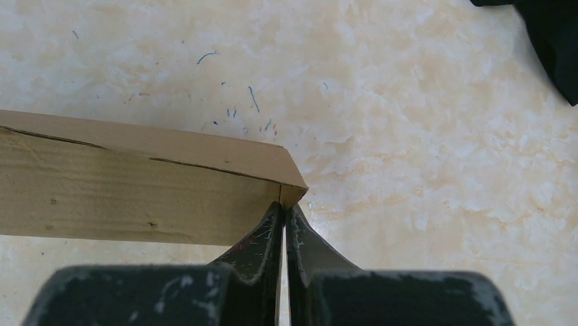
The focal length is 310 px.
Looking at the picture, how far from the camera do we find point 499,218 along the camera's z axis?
28.9cm

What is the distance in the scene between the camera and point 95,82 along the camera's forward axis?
0.246 meters

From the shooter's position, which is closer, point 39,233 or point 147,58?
point 39,233

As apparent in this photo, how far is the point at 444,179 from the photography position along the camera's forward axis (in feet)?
0.932

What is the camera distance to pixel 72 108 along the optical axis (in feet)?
0.792

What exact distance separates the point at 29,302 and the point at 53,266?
28 millimetres

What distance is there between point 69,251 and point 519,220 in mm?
397

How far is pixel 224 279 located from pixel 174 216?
0.439ft

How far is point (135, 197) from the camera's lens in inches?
5.97

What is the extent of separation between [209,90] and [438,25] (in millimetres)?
235

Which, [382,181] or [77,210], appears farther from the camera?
[382,181]

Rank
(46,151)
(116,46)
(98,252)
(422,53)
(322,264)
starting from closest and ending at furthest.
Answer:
(322,264), (46,151), (98,252), (116,46), (422,53)

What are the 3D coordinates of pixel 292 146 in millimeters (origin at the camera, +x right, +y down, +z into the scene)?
(3, -14, 265)

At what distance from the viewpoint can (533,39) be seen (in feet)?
1.043

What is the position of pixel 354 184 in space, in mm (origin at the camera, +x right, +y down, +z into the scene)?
(58, 19, 270)

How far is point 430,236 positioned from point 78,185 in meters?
0.269

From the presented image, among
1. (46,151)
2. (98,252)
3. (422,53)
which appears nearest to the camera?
(46,151)

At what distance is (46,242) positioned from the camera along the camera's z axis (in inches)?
8.95

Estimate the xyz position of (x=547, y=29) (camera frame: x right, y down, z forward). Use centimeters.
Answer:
(26.0, -13.4, 30.1)

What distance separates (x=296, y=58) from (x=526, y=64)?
24.8cm

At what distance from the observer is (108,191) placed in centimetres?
15.0

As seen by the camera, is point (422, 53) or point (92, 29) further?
point (422, 53)

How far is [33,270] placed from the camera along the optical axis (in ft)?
0.734
